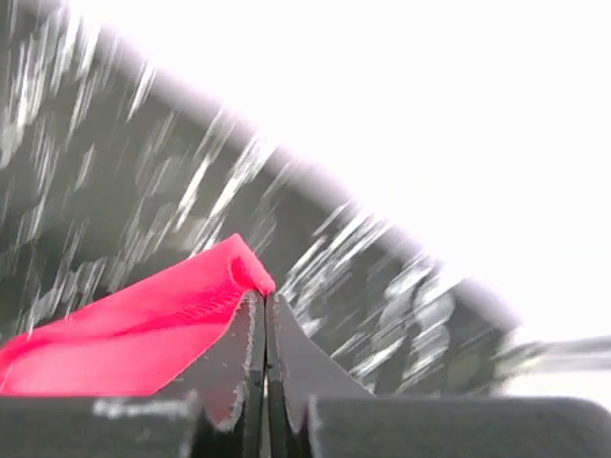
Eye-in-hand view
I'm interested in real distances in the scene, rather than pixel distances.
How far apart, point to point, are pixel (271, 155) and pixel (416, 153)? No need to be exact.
0.16 metres
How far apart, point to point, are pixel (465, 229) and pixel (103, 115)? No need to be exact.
0.39 metres
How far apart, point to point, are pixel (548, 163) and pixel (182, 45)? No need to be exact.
0.33 metres
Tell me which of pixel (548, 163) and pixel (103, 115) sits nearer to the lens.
pixel (548, 163)
